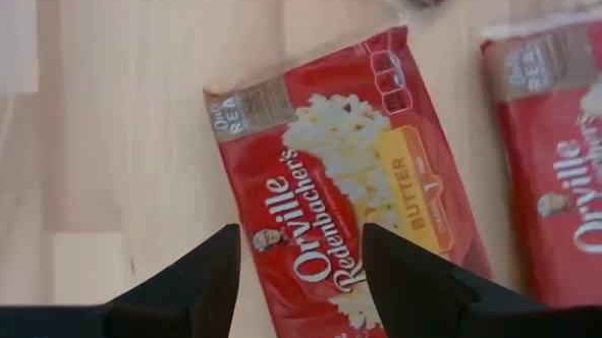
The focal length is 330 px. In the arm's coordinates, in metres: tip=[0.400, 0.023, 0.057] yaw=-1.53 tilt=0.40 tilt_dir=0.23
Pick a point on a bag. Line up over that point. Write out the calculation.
Bag: at (337, 147)
Spot straight below the gripper: (303, 222)
Gap right in the picture ≈ 0.016 m
Gap up in the picture ≈ 0.034 m
Picture right, in the arm's axes = (cos(yaw), sin(yaw)) = (cos(-1.53), sin(-1.53)) = (0.041, -0.999)
Picture up, in the arm's axes = (-sin(yaw), cos(yaw)) = (0.999, 0.041)
Move = gap right · picture right + gap up · picture up = 0.016 · (0.041, -0.999) + 0.034 · (0.999, 0.041) = (0.035, -0.015) m
Target = tip + move = (0.400, 0.023) + (0.035, -0.015) = (0.435, 0.008) m
Distance to move = √(0.035² + (-0.015)²) = 0.038 m
Already lined up (within 0.02 m)? 0.038 ≥ 0.02, so no
